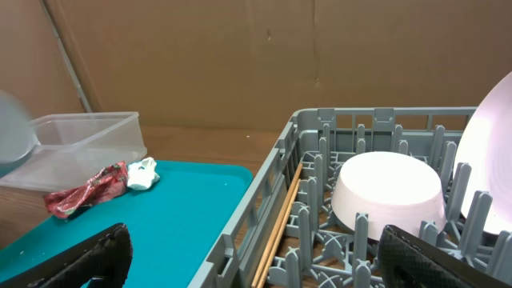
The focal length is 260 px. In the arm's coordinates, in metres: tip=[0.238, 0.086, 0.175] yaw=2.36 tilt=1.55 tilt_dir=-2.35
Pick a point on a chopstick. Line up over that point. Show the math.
Chopstick: pixel (274, 238)
Where the gripper would land: below the picture
Gap right in the picture ≈ 0.003 m
Gap up in the picture ≈ 0.151 m
Picture right, in the arm's axes = (cos(yaw), sin(yaw)) = (cos(2.36), sin(2.36)) = (-0.710, 0.704)
Picture up, in the arm's axes = (-sin(yaw), cos(yaw)) = (-0.704, -0.710)
Move = gap right × picture right + gap up × picture up = 0.003 × (-0.710, 0.704) + 0.151 × (-0.704, -0.710) = (-0.108, -0.105) m
Target = tip + move = (0.238, 0.086) + (-0.108, -0.105) = (0.130, -0.019) m
Distance to move = √((-0.108)² + (-0.105)²) = 0.151 m
Lined up before the move (within 0.02 m)? 0.151 ≥ 0.02, so no
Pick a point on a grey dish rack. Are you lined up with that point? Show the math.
Grey dish rack: pixel (434, 140)
Where the gripper would land: below the picture
Gap right in the picture ≈ 0.261 m
Gap up in the picture ≈ 0.290 m
Picture right, in the arm's axes = (cos(yaw), sin(yaw)) = (cos(2.36), sin(2.36)) = (-0.710, 0.704)
Picture up, in the arm's axes = (-sin(yaw), cos(yaw)) = (-0.704, -0.710)
Move = gap right × picture right + gap up × picture up = 0.261 × (-0.710, 0.704) + 0.290 × (-0.704, -0.710) = (-0.389, -0.022) m
Target = tip + move = (0.238, 0.086) + (-0.389, -0.022) = (-0.151, 0.064) m
Distance to move = √((-0.389)² + (-0.022)²) = 0.390 m
Lined up (within 0.02 m)? 0.390 ≥ 0.02, so no
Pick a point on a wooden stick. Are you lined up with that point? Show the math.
Wooden stick: pixel (294, 184)
Where the gripper would land: below the picture
Gap right in the picture ≈ 0.039 m
Gap up in the picture ≈ 0.259 m
Picture right, in the arm's axes = (cos(yaw), sin(yaw)) = (cos(2.36), sin(2.36)) = (-0.710, 0.704)
Picture up, in the arm's axes = (-sin(yaw), cos(yaw)) = (-0.704, -0.710)
Move = gap right × picture right + gap up × picture up = 0.039 × (-0.710, 0.704) + 0.259 × (-0.704, -0.710) = (-0.210, -0.156) m
Target = tip + move = (0.238, 0.086) + (-0.210, -0.156) = (0.028, -0.070) m
Distance to move = √((-0.210)² + (-0.156)²) = 0.262 m
Lined up (within 0.02 m)? 0.262 ≥ 0.02, so no
